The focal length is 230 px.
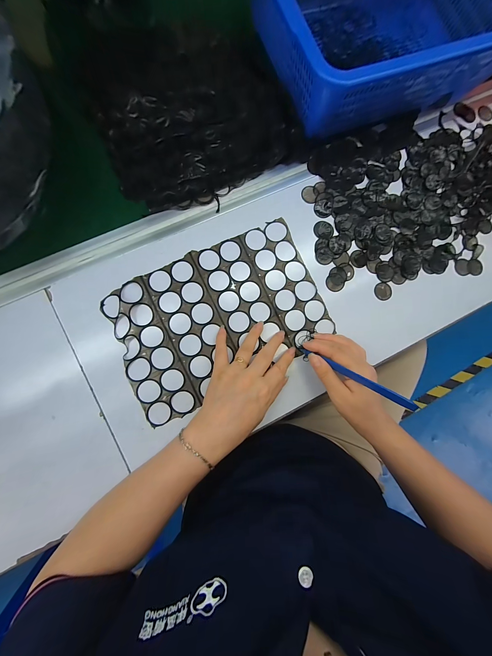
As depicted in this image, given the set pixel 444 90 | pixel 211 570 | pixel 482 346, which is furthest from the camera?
pixel 482 346

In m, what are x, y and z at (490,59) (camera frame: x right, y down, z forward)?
(0.351, -0.386, 0.335)

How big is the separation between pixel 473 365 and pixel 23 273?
1.670m

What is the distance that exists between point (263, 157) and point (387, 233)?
0.736 ft

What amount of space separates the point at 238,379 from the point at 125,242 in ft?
0.821

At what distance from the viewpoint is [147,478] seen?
0.837 ft

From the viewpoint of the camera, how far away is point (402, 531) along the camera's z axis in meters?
0.200

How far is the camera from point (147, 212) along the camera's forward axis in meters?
0.338

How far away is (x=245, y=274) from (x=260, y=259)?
32mm

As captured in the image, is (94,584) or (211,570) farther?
(94,584)

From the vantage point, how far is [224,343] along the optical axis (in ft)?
1.025

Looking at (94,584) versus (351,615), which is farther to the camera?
(94,584)

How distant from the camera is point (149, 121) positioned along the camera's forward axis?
33.5cm

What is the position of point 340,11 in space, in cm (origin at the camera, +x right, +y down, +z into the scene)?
(16.4, -54.7, 40.3)

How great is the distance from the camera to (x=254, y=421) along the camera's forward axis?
26.7 centimetres

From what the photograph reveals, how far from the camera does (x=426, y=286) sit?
0.367 metres

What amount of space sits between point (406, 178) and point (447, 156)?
80mm

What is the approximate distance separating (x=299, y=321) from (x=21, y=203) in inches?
16.00

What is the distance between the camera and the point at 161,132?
0.337 meters

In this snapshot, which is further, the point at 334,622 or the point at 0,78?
the point at 0,78

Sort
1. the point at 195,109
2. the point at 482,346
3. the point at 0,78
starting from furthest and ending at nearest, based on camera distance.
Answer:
the point at 482,346 → the point at 195,109 → the point at 0,78

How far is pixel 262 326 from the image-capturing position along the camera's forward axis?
33.2 cm

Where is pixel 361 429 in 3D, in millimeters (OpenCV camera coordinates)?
(138, 121, 278)
